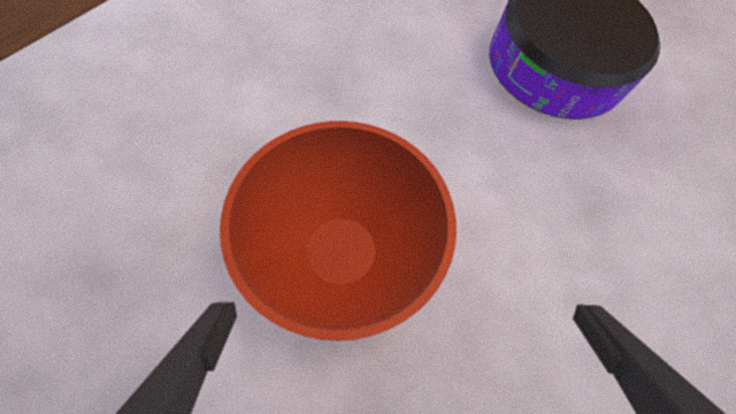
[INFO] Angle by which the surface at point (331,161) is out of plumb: 29 deg
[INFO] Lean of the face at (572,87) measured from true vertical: 1 deg
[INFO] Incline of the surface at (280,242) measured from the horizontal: 46 deg
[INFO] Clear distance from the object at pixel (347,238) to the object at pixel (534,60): 91 mm
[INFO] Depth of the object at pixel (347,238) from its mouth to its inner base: 40 mm
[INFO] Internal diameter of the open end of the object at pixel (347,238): 82 mm
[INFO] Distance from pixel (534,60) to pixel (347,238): 132 mm
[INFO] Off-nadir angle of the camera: 24 deg
